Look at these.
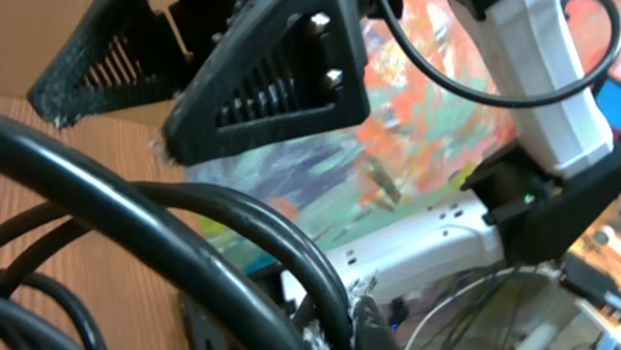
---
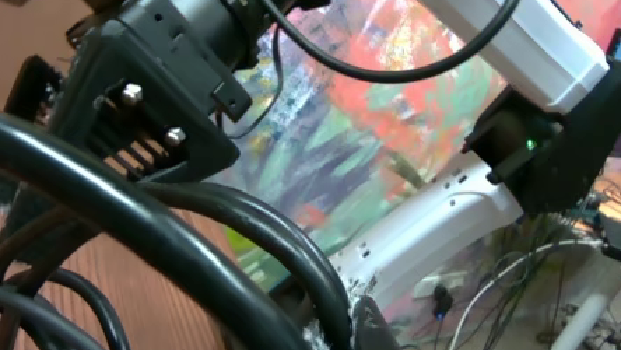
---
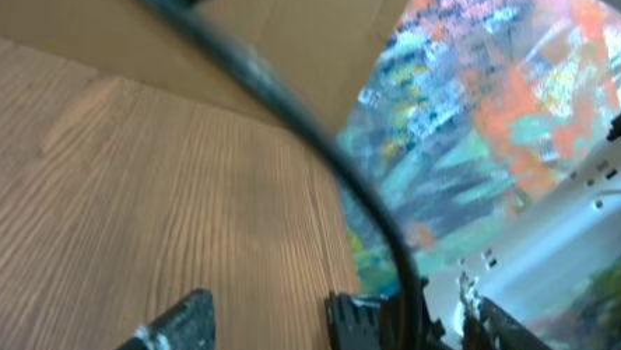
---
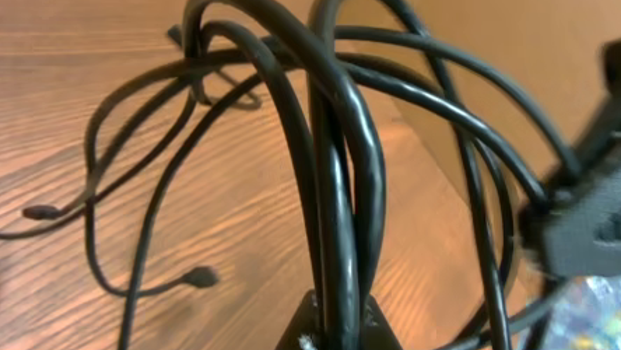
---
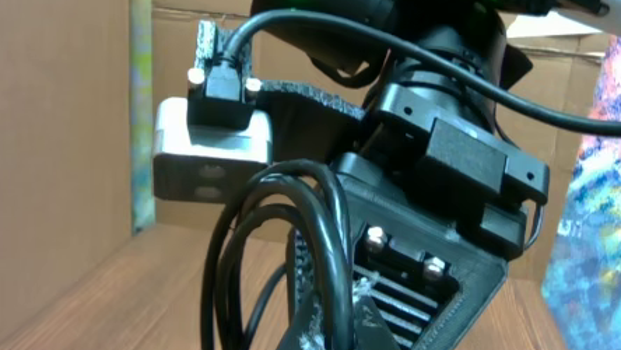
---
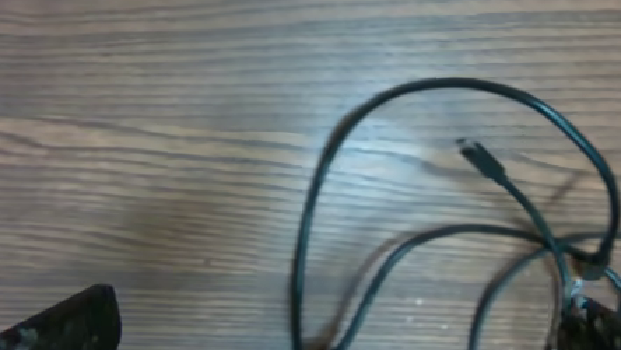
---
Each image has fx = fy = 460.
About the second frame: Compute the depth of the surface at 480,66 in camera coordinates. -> 44 inches from the camera.
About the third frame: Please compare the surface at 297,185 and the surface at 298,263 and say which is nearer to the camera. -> It looks like the surface at 298,263 is nearer.
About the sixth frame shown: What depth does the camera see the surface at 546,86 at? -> Looks like 10 inches.
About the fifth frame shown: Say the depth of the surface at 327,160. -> 7 inches.
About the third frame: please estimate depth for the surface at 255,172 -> Approximately 28 inches.
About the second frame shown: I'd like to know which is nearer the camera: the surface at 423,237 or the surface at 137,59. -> That's the surface at 137,59.
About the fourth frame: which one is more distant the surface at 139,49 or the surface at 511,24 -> The farther one is the surface at 511,24.
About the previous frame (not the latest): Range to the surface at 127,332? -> It's roughly 27 inches from the lens.
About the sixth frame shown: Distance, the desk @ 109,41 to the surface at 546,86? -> 9 inches or so.
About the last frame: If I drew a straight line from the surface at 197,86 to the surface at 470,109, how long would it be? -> They're about 6 inches apart.
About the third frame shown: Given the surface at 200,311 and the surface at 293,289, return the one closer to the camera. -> The closer one is the surface at 200,311.
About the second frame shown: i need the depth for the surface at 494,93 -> The camera is 47 inches from the surface at 494,93.
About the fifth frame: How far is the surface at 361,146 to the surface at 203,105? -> My estimate is 2 inches.
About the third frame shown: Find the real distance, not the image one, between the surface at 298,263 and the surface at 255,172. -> Close to 7 inches.
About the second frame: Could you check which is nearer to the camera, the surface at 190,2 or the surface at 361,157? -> The surface at 190,2 is closer.
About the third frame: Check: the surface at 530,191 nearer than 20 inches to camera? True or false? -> false
